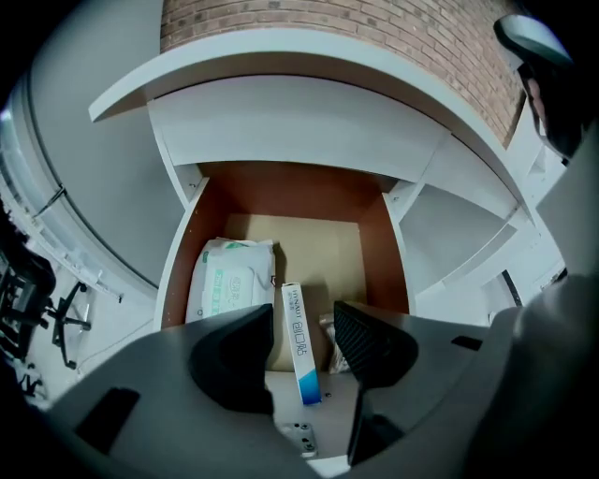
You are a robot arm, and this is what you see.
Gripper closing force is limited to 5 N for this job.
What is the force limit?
5 N
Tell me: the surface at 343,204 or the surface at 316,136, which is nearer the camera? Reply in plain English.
The surface at 316,136, I think.
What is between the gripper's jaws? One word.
box
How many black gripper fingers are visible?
two
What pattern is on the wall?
brick pattern
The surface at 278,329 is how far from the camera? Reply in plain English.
It's 19.3 cm away.
